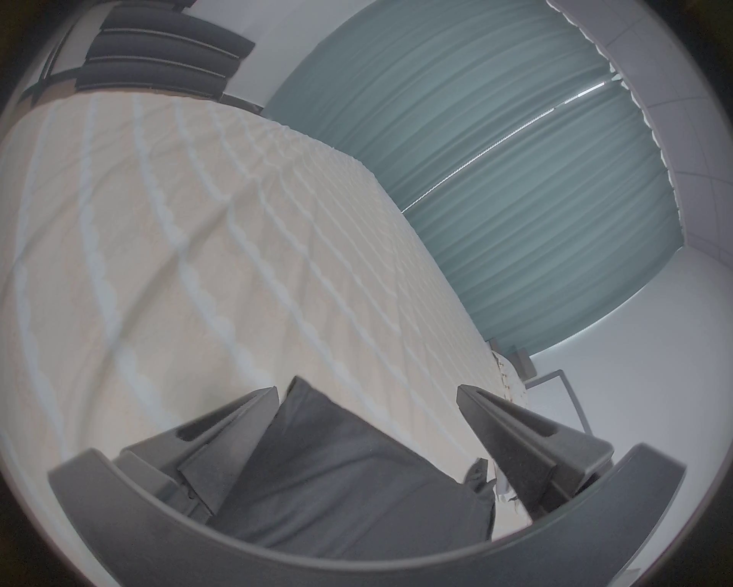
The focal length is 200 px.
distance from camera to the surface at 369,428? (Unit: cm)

19.5 centimeters

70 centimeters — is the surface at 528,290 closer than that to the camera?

no

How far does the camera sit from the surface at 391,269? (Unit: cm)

49.3 centimeters

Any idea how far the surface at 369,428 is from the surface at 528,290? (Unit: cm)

167.9 centimeters

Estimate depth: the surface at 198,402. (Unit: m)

0.103 meters

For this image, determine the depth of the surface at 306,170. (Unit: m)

0.415 meters

